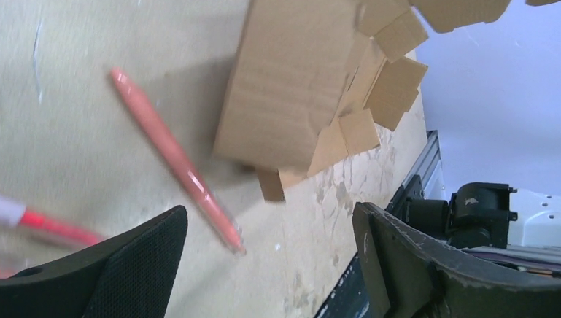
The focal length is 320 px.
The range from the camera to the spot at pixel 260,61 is 16 centimeters.
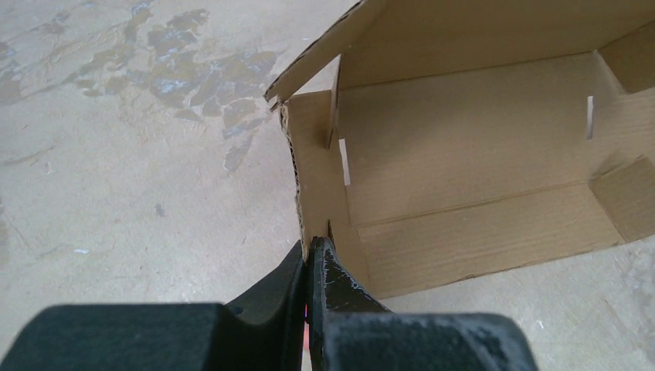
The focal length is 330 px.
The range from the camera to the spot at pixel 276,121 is 26 centimeters.
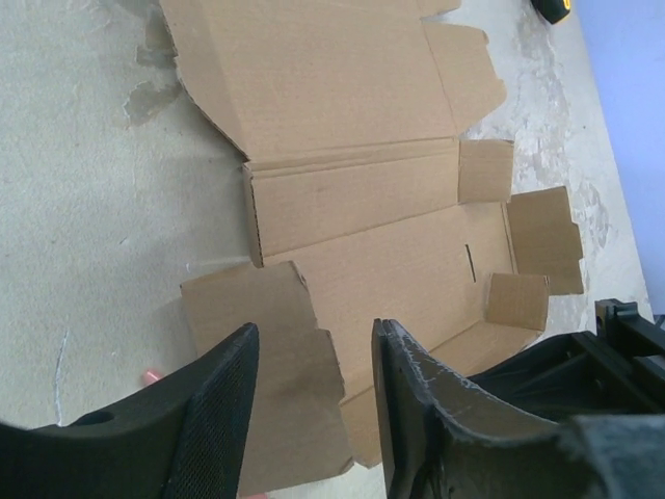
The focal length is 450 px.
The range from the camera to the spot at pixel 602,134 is 55 centimeters.
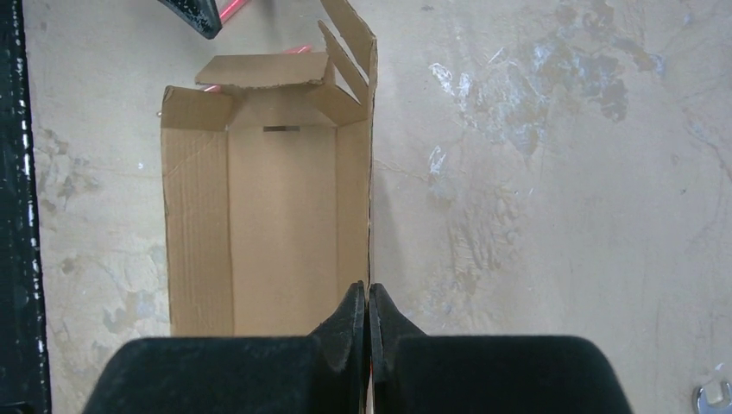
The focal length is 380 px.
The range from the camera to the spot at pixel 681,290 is 31 centimeters.
